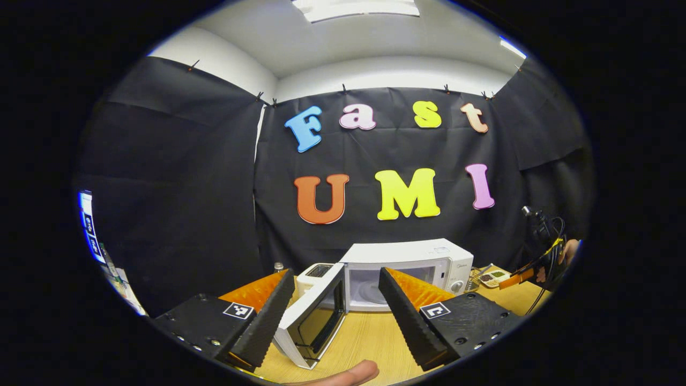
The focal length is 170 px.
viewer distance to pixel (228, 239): 75.3 centimeters.
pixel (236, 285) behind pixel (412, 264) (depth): 31.0 centimeters.
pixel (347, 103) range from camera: 104.6 centimeters.
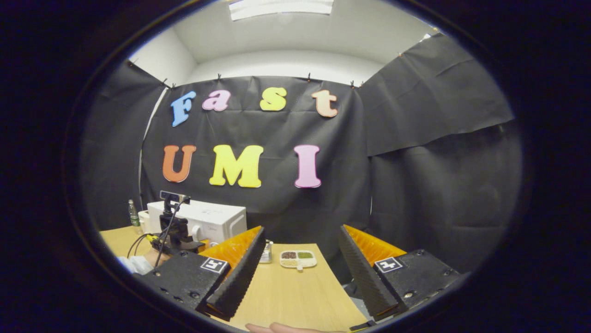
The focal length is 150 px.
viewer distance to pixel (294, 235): 84.3 centimeters.
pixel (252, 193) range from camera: 86.9 centimeters.
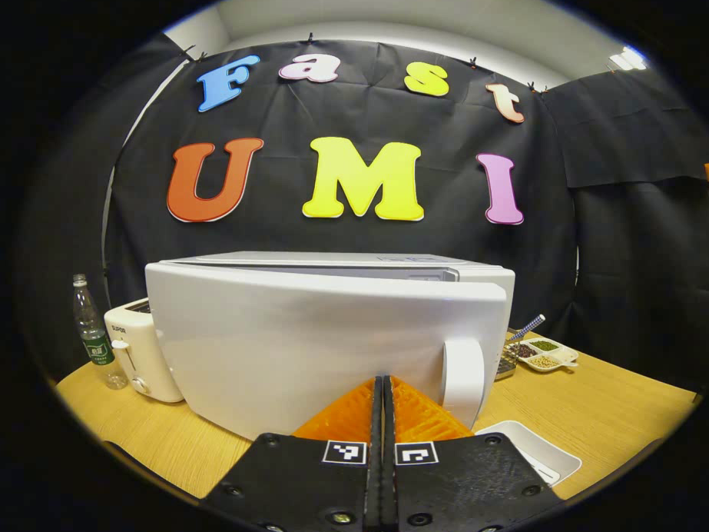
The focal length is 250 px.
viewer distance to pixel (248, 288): 15.3 centimeters.
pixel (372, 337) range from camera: 14.8 centimeters.
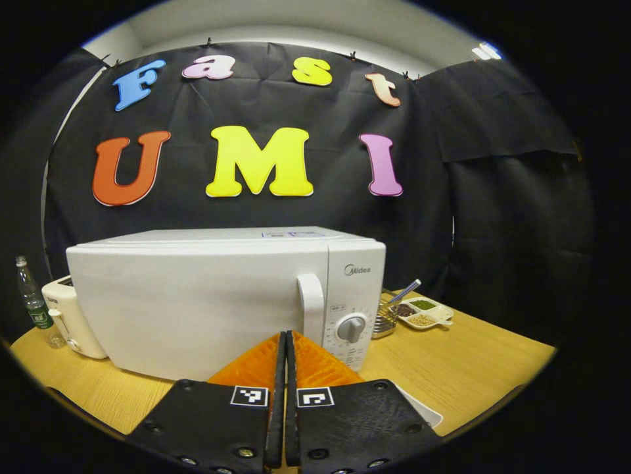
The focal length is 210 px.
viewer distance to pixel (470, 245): 76.9 centimeters.
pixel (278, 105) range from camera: 64.1 centimeters.
